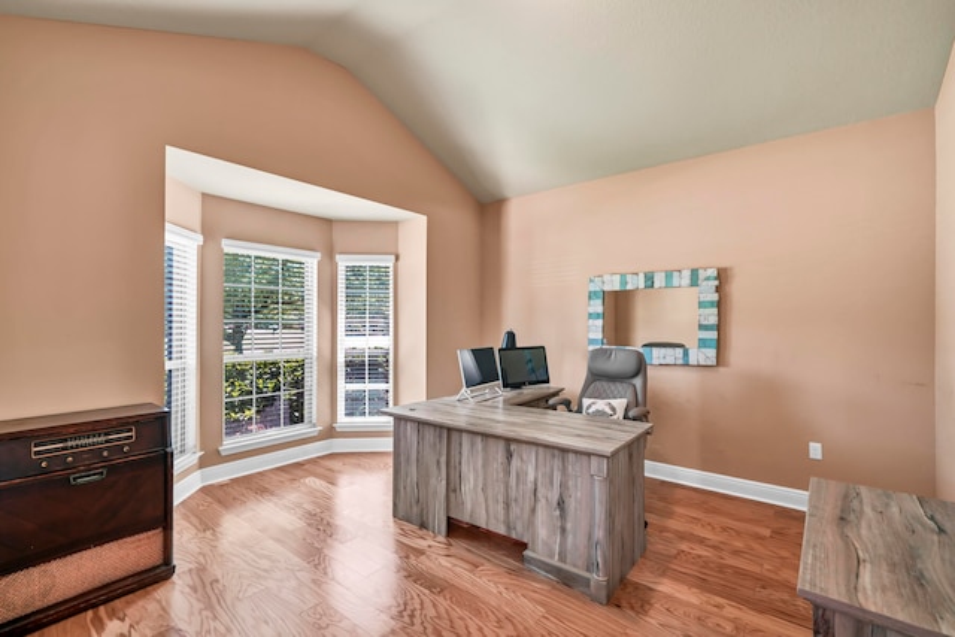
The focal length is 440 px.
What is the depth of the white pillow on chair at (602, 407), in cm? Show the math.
Opposite edges: (582, 406), (626, 409)
Real size ~ 31.8 cm
Size in the image = sqrt((626 - 582)**2 + (409 - 406)**2) = 44 px
Depth = focal length * real size / size in the image = 440 * 31.8 / 44 = 318.0 cm
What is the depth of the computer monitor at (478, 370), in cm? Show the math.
Opposite edges: (475, 347), (481, 385)
Real size ~ 28.6 cm
Size in the image = sqrt((481 - 475)**2 + (385 - 347)**2) = 38 px
Depth = focal length * real size / size in the image = 440 * 28.6 / 38 = 331.2 cm
